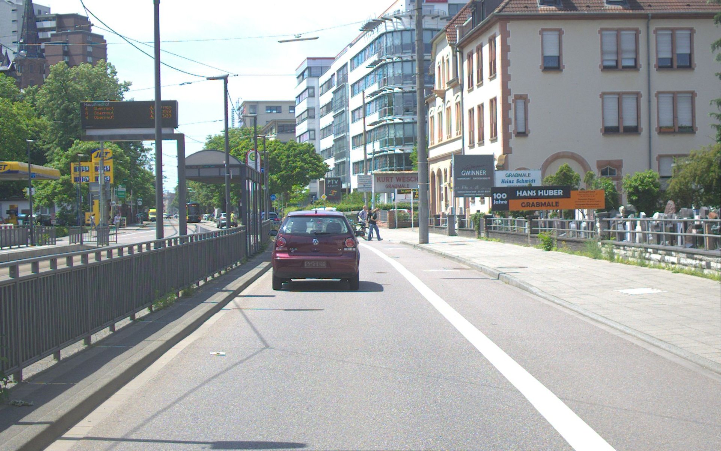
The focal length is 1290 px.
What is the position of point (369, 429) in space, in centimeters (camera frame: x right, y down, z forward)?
(8, 139, 860)

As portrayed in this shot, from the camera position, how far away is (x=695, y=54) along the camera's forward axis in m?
70.8

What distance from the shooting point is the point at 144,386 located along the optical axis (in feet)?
34.3

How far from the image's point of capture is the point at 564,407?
9.65 metres

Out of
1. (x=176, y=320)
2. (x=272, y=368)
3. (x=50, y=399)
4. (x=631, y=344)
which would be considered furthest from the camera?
(x=176, y=320)

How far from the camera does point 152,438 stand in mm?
8173

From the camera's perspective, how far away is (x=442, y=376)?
11352mm

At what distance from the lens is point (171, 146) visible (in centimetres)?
1936

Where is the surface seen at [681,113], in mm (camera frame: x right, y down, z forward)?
(17039, -5609, 67815)

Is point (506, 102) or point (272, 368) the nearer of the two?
point (272, 368)

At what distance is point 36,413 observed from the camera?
8.52 meters

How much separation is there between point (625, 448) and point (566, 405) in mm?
1693

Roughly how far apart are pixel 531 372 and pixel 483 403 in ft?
6.14

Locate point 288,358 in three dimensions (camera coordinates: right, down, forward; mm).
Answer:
(-681, 1339, 12608)

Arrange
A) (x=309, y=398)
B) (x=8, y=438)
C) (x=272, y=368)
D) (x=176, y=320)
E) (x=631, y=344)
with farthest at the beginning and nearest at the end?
(x=176, y=320)
(x=631, y=344)
(x=272, y=368)
(x=309, y=398)
(x=8, y=438)

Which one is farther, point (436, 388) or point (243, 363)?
point (243, 363)

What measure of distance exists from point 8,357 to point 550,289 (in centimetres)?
1504

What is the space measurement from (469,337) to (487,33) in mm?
59573

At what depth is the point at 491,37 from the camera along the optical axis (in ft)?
240

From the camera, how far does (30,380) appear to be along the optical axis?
33.3ft

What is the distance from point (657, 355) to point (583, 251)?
23110 mm

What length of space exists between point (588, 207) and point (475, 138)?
25.4 metres

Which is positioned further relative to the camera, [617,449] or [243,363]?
[243,363]
